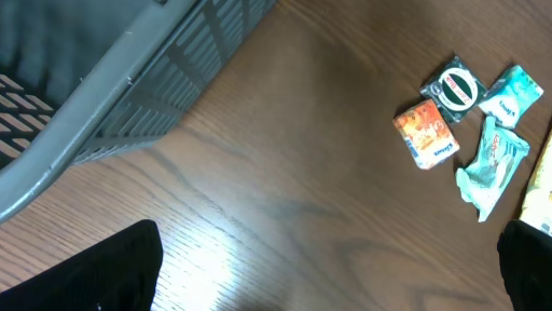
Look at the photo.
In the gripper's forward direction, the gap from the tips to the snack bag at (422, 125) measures 31.2 centimeters.
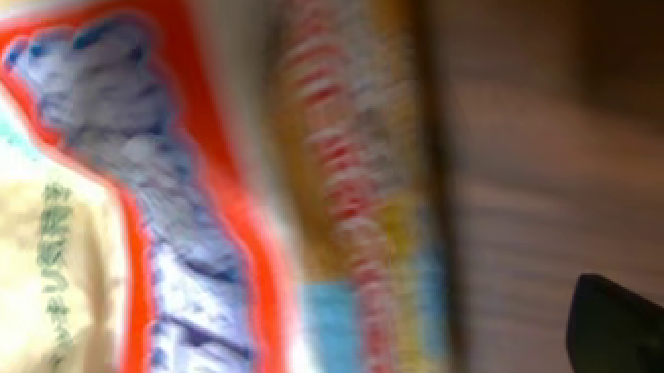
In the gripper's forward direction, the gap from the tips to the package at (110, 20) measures 1.5 centimeters.
